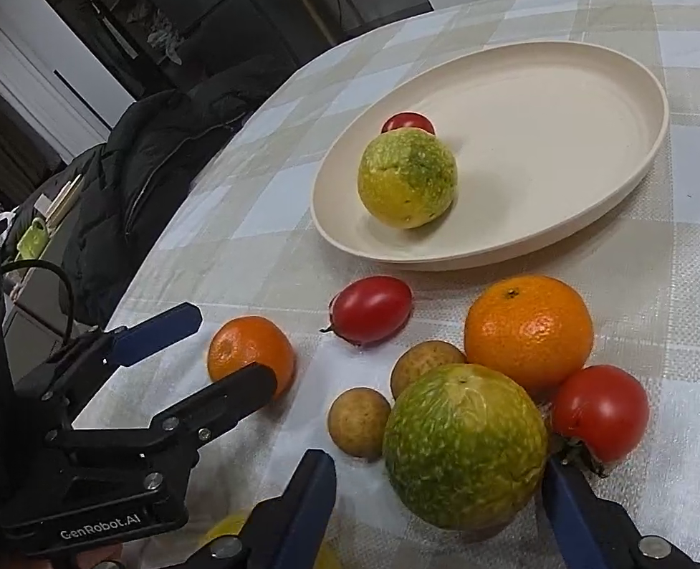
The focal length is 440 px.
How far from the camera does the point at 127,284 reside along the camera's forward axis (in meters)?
0.78

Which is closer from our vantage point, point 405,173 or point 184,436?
point 184,436

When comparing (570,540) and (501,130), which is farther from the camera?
(501,130)

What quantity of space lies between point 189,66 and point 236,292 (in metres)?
2.80

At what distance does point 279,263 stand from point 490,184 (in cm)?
14.8

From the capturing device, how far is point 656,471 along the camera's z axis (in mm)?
105

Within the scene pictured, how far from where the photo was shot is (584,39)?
30.2 cm

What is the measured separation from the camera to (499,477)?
9.3cm

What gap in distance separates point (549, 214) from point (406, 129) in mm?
80

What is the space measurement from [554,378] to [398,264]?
9.2 centimetres

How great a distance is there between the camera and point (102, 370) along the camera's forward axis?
21.4 centimetres

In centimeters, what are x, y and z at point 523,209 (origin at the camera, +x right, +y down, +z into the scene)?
(8.3, -3.9, 20.3)

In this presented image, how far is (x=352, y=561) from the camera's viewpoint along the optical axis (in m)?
0.14

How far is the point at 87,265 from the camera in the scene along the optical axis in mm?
772

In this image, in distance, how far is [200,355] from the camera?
0.940ft

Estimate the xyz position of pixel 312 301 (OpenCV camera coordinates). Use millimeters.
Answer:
(-21, 9, 253)

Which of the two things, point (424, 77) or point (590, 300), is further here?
point (424, 77)
